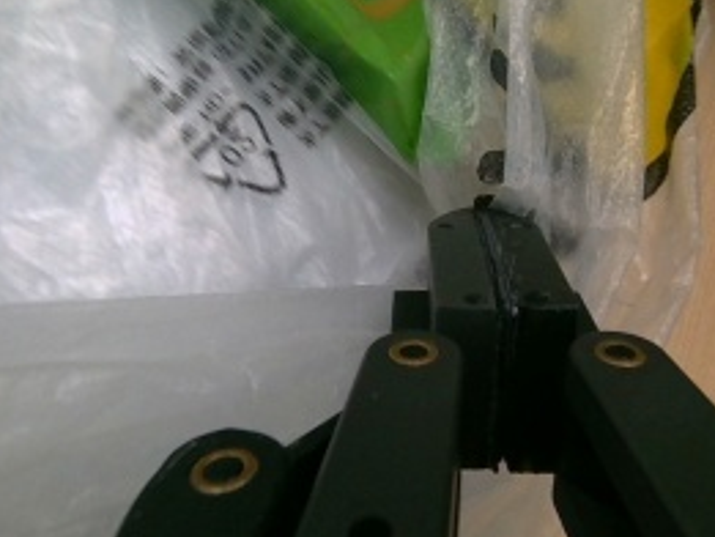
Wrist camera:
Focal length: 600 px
I need to know which of pixel (x=124, y=500) and pixel (x=636, y=368) is farther from the camera.
pixel (x=124, y=500)
At what distance from the camera does pixel (x=116, y=327) appear (centimeters)?
9.0
Depth reading at pixel (x=34, y=434) (centimeters)?
8.4
For this image, determine the depth of pixel (x=67, y=349). (Unit: centimeters)
8.7
Guess how far the green packet located at (x=346, y=6) is from the lens. (Unit: centimeters)
10.1
